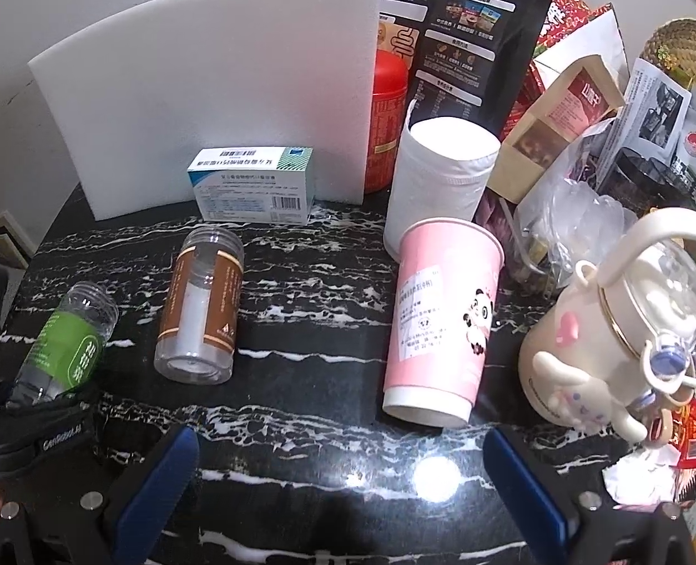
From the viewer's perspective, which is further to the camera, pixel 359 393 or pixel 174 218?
pixel 174 218

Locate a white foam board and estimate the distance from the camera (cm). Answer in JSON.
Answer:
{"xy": [220, 86], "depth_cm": 26.3}

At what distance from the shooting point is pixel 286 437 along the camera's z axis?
23.2 centimetres

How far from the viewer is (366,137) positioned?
12.02 inches

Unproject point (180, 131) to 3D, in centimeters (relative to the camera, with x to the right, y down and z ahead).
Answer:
(-17.1, -16.4, 30.2)

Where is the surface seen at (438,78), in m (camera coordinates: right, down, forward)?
(0.092, -0.214, 0.299)

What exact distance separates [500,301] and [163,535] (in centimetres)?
36.4

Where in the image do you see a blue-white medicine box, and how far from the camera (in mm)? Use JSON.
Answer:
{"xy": [254, 184], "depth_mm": 317}

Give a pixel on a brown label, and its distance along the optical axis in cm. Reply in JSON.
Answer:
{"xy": [222, 301], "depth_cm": 24.2}

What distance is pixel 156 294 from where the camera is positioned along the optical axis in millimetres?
303

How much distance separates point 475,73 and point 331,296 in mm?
255

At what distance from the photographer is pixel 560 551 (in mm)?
48

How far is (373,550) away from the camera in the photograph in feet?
0.601

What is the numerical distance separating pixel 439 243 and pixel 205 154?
25.0cm

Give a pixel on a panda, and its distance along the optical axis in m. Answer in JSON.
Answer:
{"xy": [478, 322], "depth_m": 0.218}

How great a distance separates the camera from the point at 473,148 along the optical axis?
232 mm

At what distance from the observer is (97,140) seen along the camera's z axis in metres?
0.286

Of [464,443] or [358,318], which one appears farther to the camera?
[358,318]

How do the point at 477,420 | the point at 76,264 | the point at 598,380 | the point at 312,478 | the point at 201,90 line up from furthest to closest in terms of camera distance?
the point at 76,264 → the point at 201,90 → the point at 477,420 → the point at 312,478 → the point at 598,380

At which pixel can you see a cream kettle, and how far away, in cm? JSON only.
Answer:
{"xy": [620, 331], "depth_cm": 15.1}

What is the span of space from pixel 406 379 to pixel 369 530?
4.50 inches

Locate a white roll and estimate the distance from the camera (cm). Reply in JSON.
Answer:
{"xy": [442, 175], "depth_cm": 23.7}

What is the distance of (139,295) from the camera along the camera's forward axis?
0.990ft
